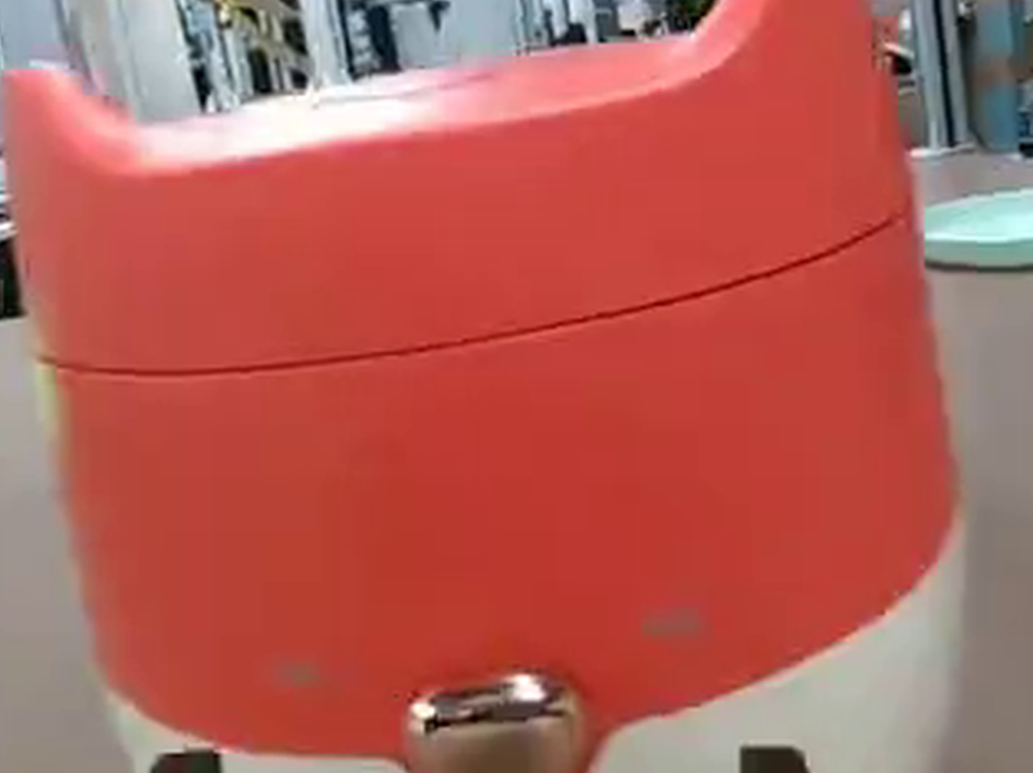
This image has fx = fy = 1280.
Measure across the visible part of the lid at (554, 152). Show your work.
Real size: about 14.3 cm
Edges: (17, 246), (889, 95)
Size in pixels = sqrt((889 - 17)^2 + (246 - 95)^2) = 885 px
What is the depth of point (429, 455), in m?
0.18
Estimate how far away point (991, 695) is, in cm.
33.2
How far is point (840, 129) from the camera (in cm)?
19.4
